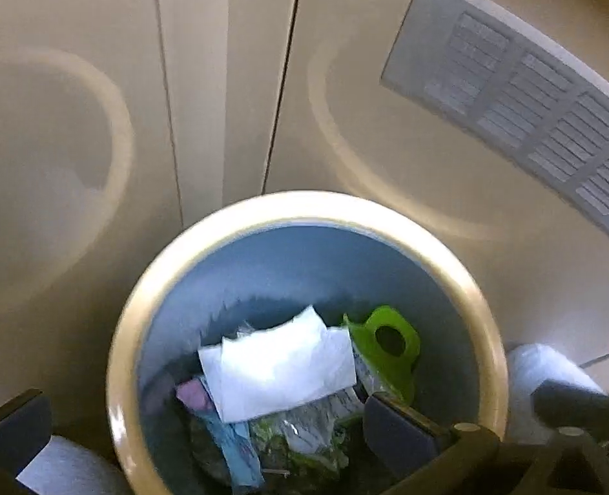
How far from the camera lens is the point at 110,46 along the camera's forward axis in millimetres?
202

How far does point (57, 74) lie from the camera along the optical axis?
7.00 inches

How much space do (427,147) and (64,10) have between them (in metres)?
0.24

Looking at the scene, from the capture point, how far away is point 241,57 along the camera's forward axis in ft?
1.05

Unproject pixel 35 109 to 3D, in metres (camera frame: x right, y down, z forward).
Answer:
(-0.112, -0.062, 0.177)

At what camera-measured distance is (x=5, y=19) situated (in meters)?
0.13

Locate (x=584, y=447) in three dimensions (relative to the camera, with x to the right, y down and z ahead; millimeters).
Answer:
(61, 39, 83)

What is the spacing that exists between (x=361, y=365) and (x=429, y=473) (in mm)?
355

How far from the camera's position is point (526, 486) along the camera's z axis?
0.07 metres

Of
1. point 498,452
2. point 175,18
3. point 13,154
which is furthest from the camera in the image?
point 175,18

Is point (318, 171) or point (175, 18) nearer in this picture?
point (175, 18)

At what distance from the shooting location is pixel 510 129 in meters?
0.27

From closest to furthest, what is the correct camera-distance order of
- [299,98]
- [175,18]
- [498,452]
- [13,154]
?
[498,452] < [13,154] < [175,18] < [299,98]

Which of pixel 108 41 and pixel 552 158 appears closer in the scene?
pixel 108 41

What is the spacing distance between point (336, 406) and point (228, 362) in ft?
0.36

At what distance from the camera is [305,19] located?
0.28 meters

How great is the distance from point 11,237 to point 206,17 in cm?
17.5

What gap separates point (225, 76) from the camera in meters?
0.34

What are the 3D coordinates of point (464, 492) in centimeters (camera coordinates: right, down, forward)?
(3.2, 4.4, 7.8)

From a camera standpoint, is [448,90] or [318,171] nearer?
[448,90]

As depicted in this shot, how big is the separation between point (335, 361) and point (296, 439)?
0.266ft

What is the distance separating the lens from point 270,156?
1.314ft

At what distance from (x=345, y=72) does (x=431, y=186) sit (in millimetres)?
108
